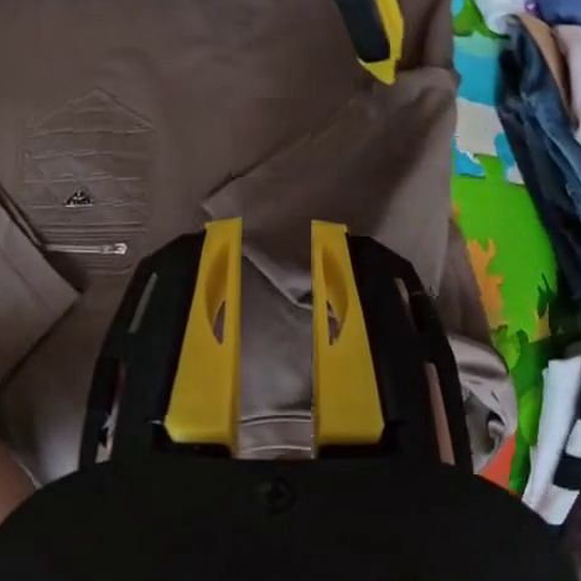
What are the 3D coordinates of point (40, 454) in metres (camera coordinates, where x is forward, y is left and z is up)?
(0.218, 0.189, -0.135)

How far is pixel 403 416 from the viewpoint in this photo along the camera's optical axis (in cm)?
6.7

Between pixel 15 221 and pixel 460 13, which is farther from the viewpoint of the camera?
pixel 460 13

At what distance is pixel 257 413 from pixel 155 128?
0.802 ft

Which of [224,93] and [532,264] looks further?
[532,264]

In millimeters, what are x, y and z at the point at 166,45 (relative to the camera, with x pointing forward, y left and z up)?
(264, 118, 227)

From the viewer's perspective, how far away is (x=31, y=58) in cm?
22.7

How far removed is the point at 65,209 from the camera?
0.23m

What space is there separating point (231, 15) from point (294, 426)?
39.1 cm

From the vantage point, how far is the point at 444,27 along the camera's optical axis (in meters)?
0.35

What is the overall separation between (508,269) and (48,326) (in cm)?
45.5

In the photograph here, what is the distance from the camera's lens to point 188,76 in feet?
0.88

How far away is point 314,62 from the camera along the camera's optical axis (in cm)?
30.3

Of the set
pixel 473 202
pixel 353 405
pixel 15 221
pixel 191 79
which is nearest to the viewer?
pixel 353 405

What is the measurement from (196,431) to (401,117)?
0.34m

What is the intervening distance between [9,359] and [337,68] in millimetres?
400

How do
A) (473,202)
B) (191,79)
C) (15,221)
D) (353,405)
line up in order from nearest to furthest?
(353,405), (15,221), (191,79), (473,202)

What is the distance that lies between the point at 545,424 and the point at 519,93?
0.39 meters

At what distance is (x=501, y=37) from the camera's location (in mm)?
402

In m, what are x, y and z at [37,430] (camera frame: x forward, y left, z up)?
(0.219, 0.189, -0.115)

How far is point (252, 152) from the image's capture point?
27.9cm

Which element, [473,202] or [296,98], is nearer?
[296,98]

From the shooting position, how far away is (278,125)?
288 millimetres
